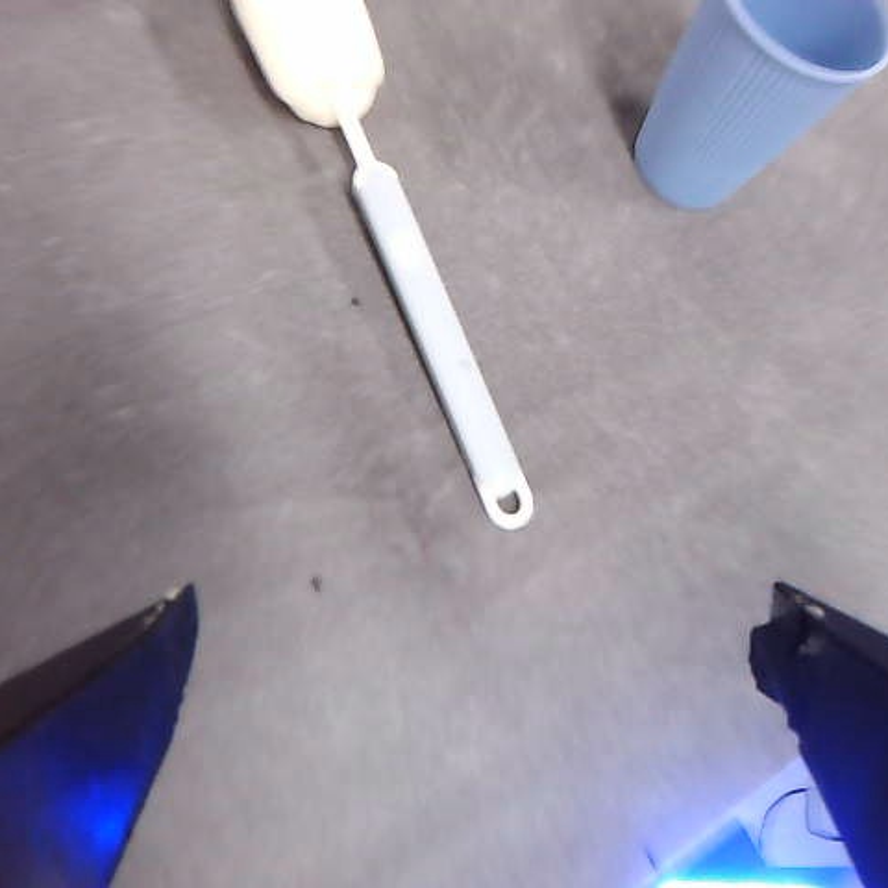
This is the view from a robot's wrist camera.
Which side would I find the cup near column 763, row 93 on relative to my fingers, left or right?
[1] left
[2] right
[2] right
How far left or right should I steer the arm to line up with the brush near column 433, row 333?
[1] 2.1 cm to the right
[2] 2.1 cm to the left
[2] 2.1 cm to the left
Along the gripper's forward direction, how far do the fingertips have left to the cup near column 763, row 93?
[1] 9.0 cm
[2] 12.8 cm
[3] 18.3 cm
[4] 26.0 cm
[4] 26.0 cm
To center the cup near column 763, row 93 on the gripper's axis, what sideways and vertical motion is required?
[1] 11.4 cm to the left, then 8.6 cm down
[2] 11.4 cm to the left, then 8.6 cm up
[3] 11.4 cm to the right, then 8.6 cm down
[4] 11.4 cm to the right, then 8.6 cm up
[4] 11.4 cm to the right, then 8.6 cm up
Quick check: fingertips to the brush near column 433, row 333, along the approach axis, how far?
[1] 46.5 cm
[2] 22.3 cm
[2] 22.3 cm
